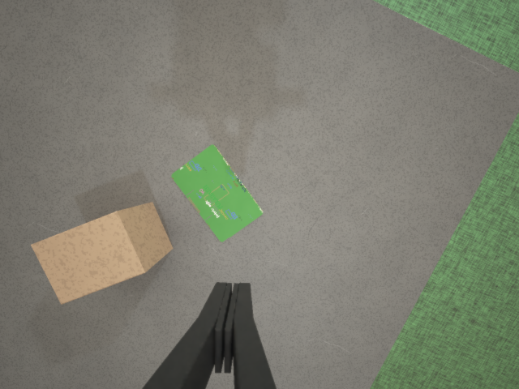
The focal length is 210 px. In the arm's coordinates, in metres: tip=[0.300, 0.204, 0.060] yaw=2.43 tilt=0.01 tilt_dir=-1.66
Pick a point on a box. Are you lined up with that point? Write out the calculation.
Box: at (103, 251)
Spot straight below the gripper: (246, 232)
Gap right in the picture ≈ -0.106 m
Gap up in the picture ≈ -0.001 m
Picture right, in the arm's axes = (cos(yaw), sin(yaw)) = (cos(2.43), sin(2.43)) = (-0.757, 0.653)
Picture up, in the arm's axes = (-sin(yaw), cos(yaw)) = (-0.653, -0.757)
Move = gap right × picture right + gap up × picture up = -0.106 × (-0.757, 0.653) + (-0.001) × (-0.653, -0.757) = (0.081, -0.068) m
New position = tip + move = (0.300, 0.204) + (0.081, -0.068) = (0.381, 0.136) m
Length of the move = √(0.081² + (-0.068)²) = 0.106 m
Lined up (within 0.02 m)? 0.106 ≥ 0.02, so no
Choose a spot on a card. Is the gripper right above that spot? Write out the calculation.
Card: at (216, 193)
Spot straight below the gripper: (246, 232)
Gap right in the picture ≈ -0.030 m
Gap up in the picture ≈ 0.040 m
Picture right, in the arm's axes = (cos(yaw), sin(yaw)) = (cos(2.43), sin(2.43)) = (-0.757, 0.653)
Picture up, in the arm's axes = (-sin(yaw), cos(yaw)) = (-0.653, -0.757)
Move = gap right × picture right + gap up × picture up = -0.030 × (-0.757, 0.653) + 0.040 × (-0.653, -0.757) = (-0.003, -0.050) m
New position = tip + move = (0.300, 0.204) + (-0.003, -0.050) = (0.297, 0.154) m
Length of the move = √((-0.003)² + (-0.050)²) = 0.050 m
Lined up (within 0.02 m)? 0.050 ≥ 0.02, so no
